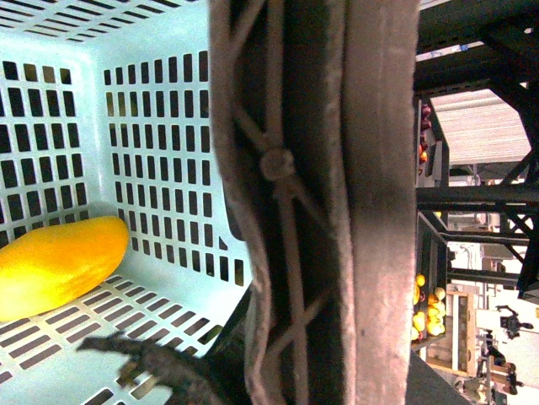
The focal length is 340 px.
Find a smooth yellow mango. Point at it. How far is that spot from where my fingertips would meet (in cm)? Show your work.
Where the fingertips would meet: pixel (298, 277), depth ≈ 10.2 cm
Smooth yellow mango: pixel (53, 265), depth ≈ 25.2 cm
Forward = object depth - fingertip depth = 25.2 - 10.2 = 15.0 cm
Right of the fingertips ≈ -17.2 cm
Down from the fingertips ≈ 2.3 cm
Distance = √(forward² + right² + down²) = √(15.0² + (-17.2)² + 2.3²) = 22.9 cm
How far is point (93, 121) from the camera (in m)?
0.30
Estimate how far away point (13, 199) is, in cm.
26.6
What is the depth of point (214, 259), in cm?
29.1
